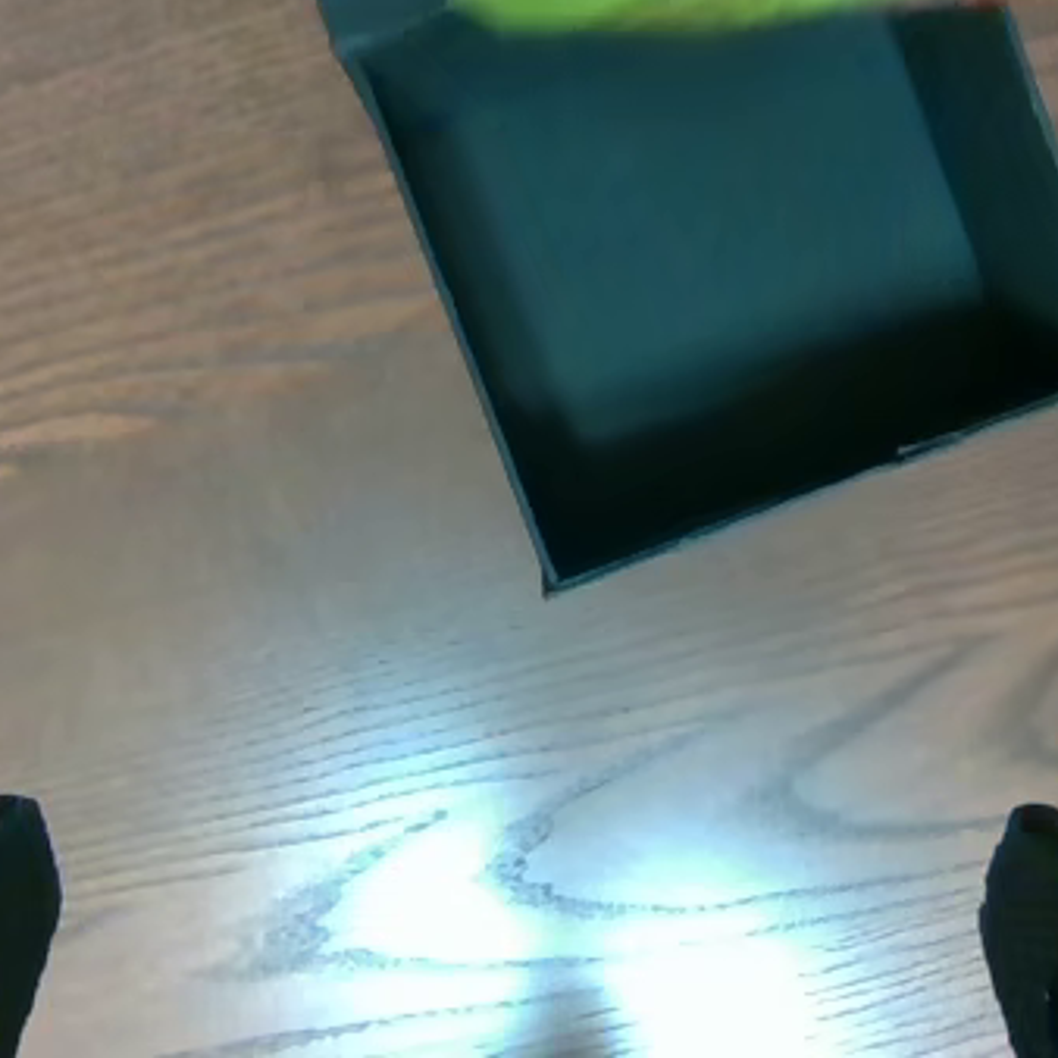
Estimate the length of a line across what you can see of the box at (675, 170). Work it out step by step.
Actual size ≈ 21.2 cm
Endpoints: (429, 262), (1019, 43)
Size in the image = √((1019 − 429)² + (262 − 43)²) = 629 px
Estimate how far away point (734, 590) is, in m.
0.398
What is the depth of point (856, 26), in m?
0.385
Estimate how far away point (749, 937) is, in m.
0.406
